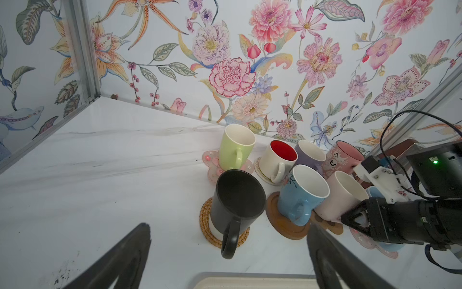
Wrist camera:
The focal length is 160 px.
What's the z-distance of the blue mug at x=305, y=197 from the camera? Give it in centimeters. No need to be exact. 32
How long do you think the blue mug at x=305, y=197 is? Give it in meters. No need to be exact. 0.12
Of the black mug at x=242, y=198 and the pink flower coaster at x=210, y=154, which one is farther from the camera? pink flower coaster
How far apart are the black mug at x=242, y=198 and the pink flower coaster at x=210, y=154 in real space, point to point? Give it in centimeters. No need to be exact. 19
